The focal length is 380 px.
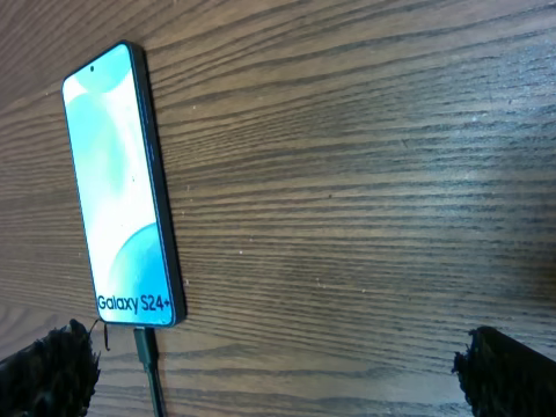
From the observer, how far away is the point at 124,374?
24.4 centimetres

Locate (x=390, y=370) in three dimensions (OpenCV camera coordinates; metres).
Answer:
(0.045, 0.064, 0.147)

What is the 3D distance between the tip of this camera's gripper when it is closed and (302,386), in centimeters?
8.9

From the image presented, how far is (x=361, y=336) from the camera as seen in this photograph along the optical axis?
15.2 cm

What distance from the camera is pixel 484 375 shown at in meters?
0.087

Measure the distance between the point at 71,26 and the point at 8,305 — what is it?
240 mm

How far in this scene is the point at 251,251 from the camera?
179 millimetres

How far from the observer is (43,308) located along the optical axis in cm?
29.6

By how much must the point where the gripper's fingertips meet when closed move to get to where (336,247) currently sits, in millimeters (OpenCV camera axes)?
(22, -19, 60)

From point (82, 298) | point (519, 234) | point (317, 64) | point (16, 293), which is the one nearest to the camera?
point (519, 234)

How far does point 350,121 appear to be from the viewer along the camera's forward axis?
0.147 meters

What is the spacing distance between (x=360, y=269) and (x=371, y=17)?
0.097 metres

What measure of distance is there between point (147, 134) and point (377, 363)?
0.518ft

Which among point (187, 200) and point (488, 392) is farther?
point (187, 200)

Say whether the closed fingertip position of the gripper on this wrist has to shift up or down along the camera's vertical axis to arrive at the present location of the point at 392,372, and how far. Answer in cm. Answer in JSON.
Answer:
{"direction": "down", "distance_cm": 3.0}

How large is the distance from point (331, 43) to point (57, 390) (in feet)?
0.466

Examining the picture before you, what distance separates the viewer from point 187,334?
0.208 metres

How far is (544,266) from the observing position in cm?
11.6

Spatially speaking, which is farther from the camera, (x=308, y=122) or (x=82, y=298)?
(x=82, y=298)

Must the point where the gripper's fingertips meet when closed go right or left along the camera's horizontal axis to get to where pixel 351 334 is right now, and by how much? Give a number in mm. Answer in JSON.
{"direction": "right", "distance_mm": 28}

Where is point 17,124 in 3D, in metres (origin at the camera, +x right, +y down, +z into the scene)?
(-0.201, -0.065, 0.294)

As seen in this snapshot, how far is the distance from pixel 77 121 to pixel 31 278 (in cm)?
14.7

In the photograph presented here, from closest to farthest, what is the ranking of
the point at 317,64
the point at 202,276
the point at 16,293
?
the point at 317,64
the point at 202,276
the point at 16,293

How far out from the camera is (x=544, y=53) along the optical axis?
0.111m

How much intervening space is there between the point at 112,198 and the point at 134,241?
0.030m

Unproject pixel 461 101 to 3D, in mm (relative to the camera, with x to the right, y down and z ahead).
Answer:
(62, -36, 125)
